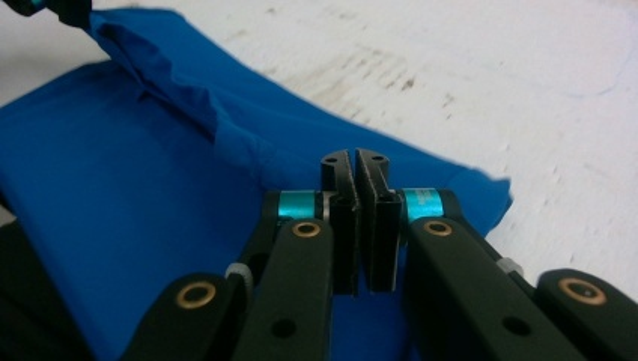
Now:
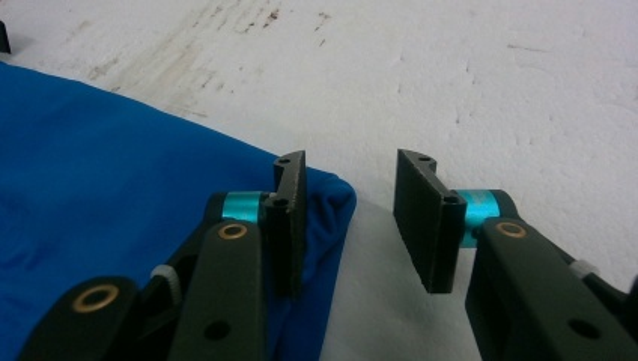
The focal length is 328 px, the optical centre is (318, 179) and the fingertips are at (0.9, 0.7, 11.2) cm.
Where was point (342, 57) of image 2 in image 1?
[464, 133]
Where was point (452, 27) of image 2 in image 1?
[546, 139]
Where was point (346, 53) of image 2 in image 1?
[467, 131]
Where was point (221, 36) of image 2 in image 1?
[366, 84]
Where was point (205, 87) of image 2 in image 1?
[355, 117]
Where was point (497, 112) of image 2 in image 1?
[574, 204]
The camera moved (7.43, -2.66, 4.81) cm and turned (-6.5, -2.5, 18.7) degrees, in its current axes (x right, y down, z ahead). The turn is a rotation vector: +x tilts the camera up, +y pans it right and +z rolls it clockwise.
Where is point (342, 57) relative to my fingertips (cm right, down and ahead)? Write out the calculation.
Match in image 1: (464, 133)
Lens distortion: small
Corrected for the turn = (464, 133) rotated by (6.5, 2.5, -18.7) degrees = (456, 44)
Shift in x = 456 - 342 = 114 px
Pixels from centre = 456 - 318 = 138 px
Depth = (focal length * move right - pixels from centre * move ahead) / shift = (328 * 7.43 - 138 * 4.81) / 114 = (2437.04 - 663.78) / 114 = 1773.26 / 114 = 15.6 cm
Right of the camera = (x - centre x) * depth / focal length = (342 - 318) * 15.6 / 328 = 1.1 cm
Down from the camera = (y - centre y) * depth / focal length = (57 - 179) * 15.6 / 328 = -5.8 cm
Offset = (right, down, depth) - fingertips = (1.1, -5.8, 15.6) - (0.9, 0.7, 11.2) = (0.2, -6.5, 4.4) cm
Would closing now pinch that exact spot? no
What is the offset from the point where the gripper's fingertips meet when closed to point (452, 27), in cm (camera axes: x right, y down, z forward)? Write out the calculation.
Match in image 1: (546, 139)
Lens distortion: small
Corrected for the turn = (546, 139) rotated by (6.5, 2.5, -18.7) degrees = (543, 20)
Shift in x = 543 - 452 = 91 px
Pixels from centre = 543 - 318 = 225 px
Depth = (focal length * move right - pixels from centre * move ahead) / shift = (328 * 7.43 - 225 * 4.81) / 91 = (2437.04 - 1082.25) / 91 = 1354.79 / 91 = 14.9 cm
Right of the camera = (x - centre x) * depth / focal length = (452 - 318) * 14.9 / 328 = 6.1 cm
Down from the camera = (y - centre y) * depth / focal length = (27 - 179) * 14.9 / 328 = -6.9 cm
Offset = (right, down, depth) - fingertips = (6.1, -6.9, 14.9) - (0.9, 0.7, 11.2) = (5.2, -7.6, 3.7) cm
Would closing now pinch that exact spot? no
